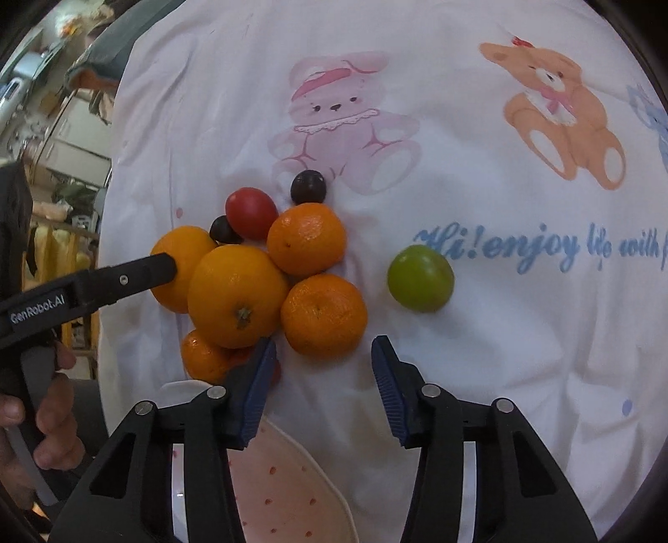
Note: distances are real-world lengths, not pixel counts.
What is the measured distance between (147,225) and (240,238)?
127 millimetres

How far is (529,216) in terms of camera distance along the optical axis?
0.099 metres

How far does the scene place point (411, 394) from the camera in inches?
2.93

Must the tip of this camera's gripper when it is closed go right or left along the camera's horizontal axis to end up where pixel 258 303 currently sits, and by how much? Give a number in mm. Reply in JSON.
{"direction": "left", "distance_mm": 35}

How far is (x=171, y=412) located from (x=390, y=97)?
20.8 cm

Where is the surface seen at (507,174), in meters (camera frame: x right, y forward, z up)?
(0.100, 0.105, 0.056)

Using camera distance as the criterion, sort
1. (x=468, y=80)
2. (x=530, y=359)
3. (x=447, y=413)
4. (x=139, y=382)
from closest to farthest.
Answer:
(x=447, y=413) → (x=530, y=359) → (x=468, y=80) → (x=139, y=382)

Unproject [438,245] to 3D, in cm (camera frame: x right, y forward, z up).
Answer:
(5.8, 12.1, 1.6)

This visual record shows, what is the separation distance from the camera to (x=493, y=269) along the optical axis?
10.7 cm

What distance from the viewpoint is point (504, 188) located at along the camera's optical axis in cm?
10.6

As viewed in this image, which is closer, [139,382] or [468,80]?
[468,80]

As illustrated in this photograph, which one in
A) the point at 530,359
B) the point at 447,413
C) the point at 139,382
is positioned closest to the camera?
the point at 447,413

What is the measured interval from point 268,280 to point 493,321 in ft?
0.382

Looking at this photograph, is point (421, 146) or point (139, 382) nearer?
point (421, 146)

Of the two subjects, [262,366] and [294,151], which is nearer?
[262,366]

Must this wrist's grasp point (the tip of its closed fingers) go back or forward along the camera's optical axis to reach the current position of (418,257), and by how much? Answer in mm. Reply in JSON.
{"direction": "back", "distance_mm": 22}

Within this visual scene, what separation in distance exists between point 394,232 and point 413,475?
0.136 m

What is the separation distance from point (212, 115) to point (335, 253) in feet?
0.646

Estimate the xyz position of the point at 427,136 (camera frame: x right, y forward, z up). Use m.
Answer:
(0.062, 0.129, 0.084)

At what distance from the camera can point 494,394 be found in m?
0.095

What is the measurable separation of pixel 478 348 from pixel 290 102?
21.7 centimetres

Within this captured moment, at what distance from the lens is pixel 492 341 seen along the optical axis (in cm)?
10.2

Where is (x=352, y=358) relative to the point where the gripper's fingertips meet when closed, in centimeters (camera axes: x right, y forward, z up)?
(1.4, 0.5, -0.7)

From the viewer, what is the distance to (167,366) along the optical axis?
0.595 ft

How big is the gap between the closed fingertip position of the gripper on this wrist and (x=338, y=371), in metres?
0.017

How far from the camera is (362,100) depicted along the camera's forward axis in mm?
150

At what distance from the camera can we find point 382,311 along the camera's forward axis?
132 millimetres
